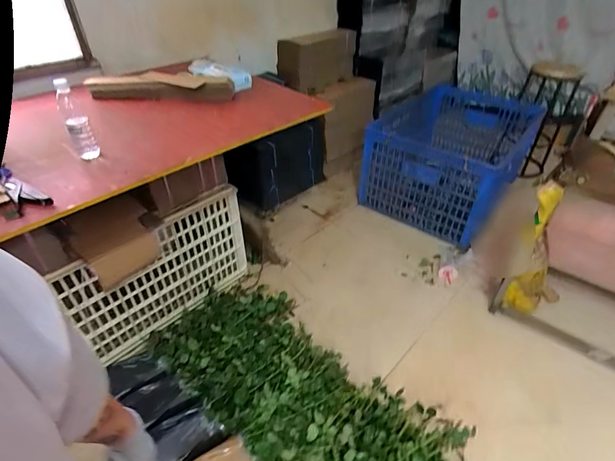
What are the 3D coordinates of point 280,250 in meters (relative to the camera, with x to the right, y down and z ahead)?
(-0.159, 0.117, 2.090)

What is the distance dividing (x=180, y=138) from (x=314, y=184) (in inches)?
59.37

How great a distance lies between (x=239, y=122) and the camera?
4.743 ft

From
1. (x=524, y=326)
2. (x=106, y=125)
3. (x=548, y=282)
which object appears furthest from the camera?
(x=548, y=282)

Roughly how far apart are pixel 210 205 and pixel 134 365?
685mm

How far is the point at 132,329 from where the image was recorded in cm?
155.1

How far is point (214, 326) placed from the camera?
4.836ft

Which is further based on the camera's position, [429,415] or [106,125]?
[106,125]

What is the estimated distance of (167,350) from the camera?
1.421 metres

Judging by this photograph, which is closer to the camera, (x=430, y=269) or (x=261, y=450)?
(x=261, y=450)

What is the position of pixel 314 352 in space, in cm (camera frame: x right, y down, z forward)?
(3.0, 49.8, 147.0)

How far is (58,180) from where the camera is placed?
3.347ft

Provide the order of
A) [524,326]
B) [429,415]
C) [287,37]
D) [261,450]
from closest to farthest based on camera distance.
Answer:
[261,450]
[429,415]
[524,326]
[287,37]

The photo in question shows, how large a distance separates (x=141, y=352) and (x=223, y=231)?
0.602 m

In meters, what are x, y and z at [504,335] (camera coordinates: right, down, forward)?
(0.911, 0.486, 1.669)

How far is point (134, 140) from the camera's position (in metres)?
1.370

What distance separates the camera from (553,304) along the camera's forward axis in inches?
74.68

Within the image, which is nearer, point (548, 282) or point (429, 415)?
point (429, 415)

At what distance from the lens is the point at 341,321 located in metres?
1.784

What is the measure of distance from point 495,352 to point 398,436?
732 millimetres

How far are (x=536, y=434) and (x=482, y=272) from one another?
0.755 m

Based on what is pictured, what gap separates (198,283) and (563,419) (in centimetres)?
163.1

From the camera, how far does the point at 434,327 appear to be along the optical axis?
5.726ft
